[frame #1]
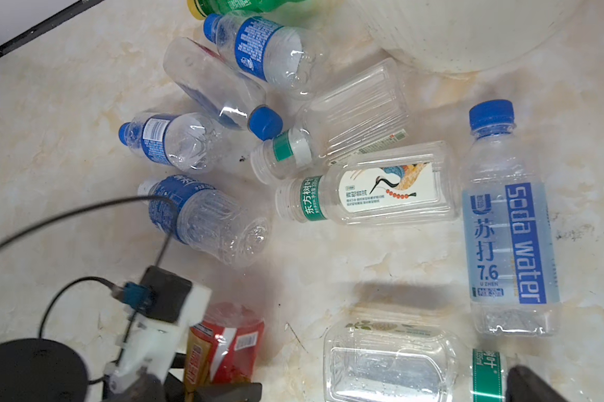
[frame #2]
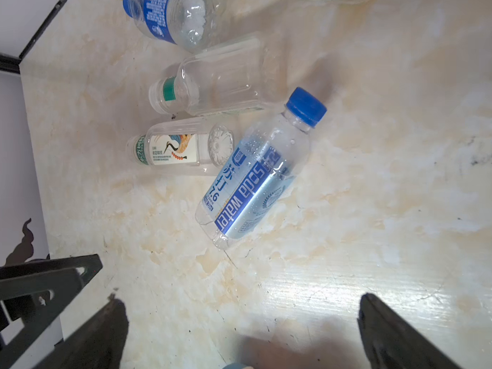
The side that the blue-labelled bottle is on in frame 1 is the right.
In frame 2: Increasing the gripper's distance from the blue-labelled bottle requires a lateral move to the right.
